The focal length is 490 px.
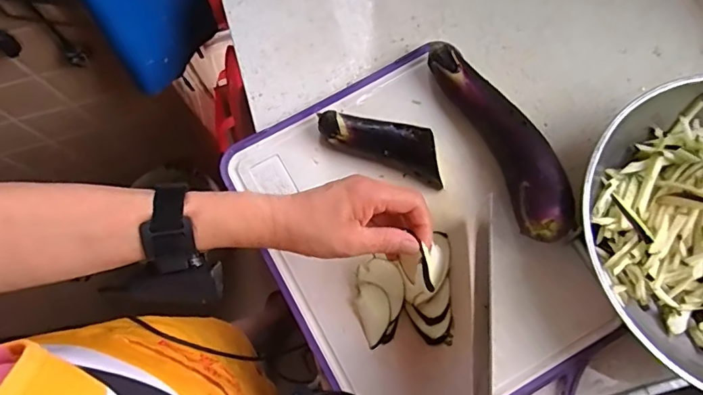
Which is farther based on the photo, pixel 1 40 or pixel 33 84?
pixel 33 84

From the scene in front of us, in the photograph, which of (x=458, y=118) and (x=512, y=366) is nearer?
(x=512, y=366)

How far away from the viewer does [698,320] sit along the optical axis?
48.1 cm

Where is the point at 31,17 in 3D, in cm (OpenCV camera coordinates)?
(-39.5, -22.2, 60.3)

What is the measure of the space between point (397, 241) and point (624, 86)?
1.218 feet

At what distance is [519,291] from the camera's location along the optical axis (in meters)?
0.515

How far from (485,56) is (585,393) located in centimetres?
38.6

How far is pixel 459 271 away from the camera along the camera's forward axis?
512 millimetres

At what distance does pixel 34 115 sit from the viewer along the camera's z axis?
838mm

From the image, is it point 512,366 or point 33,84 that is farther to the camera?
point 33,84

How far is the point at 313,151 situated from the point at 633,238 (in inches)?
13.30

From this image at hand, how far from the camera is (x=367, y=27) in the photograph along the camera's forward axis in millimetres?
596

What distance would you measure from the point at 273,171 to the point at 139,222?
0.211 metres

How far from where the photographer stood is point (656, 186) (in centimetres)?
49.3

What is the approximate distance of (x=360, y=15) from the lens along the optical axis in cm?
60.1

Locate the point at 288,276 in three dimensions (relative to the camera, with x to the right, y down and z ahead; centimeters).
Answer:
(-6.5, 8.3, 51.1)

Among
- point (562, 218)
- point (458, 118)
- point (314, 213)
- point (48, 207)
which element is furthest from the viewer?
point (458, 118)

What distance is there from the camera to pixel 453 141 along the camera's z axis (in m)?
0.544

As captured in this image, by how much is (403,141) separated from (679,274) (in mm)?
294

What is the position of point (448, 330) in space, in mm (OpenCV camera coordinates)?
(98, 134, 494)

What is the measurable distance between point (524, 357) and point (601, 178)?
20.2cm

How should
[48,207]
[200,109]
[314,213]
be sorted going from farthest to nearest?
[200,109]
[314,213]
[48,207]

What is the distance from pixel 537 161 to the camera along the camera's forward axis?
48.6 cm
